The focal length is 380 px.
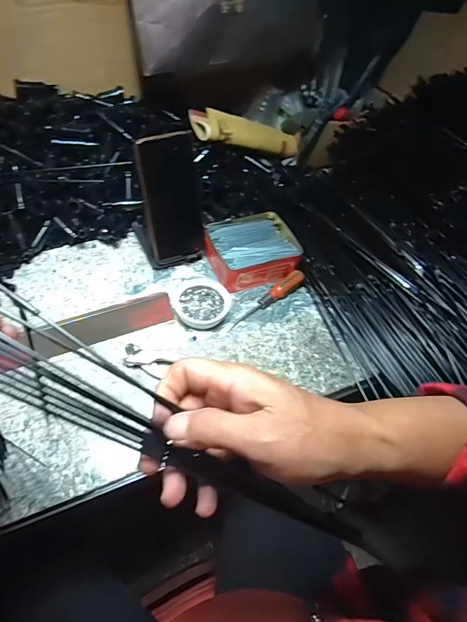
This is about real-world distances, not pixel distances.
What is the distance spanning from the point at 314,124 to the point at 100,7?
15.97 inches

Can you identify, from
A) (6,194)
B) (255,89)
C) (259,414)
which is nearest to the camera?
(259,414)

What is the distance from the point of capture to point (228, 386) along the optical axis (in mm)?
218

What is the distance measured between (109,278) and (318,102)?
519 millimetres

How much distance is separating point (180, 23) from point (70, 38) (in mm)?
186

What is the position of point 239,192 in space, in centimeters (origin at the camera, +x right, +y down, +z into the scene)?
(0.8, -19.4, 62.0)

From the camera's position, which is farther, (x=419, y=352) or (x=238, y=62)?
(x=238, y=62)

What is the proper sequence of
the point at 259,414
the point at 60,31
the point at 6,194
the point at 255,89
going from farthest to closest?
the point at 255,89, the point at 60,31, the point at 6,194, the point at 259,414

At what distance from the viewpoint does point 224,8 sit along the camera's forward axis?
53.8 centimetres

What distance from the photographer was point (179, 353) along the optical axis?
0.476 m

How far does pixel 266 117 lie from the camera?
75.1cm

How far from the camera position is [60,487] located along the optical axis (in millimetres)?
366

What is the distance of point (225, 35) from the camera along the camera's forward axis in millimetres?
561

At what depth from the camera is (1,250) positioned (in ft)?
1.674

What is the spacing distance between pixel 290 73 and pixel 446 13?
0.976 feet

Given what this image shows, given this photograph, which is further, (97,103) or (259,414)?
(97,103)

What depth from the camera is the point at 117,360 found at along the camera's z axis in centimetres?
45.5

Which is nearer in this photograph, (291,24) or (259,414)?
(259,414)

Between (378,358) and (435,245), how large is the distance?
0.187 meters

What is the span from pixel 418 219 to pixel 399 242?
0.145ft

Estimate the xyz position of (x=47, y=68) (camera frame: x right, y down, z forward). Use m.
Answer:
(-0.301, -0.391, 0.576)

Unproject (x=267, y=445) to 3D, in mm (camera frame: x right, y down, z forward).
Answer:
(17, 70, 198)

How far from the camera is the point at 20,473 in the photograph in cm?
36.5
